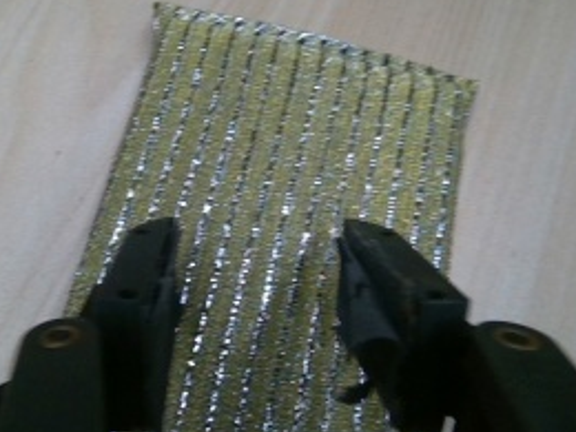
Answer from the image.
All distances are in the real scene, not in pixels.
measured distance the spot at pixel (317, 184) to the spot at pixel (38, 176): 79 mm
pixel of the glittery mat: (282, 211)
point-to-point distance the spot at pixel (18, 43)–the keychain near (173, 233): Keychain not found
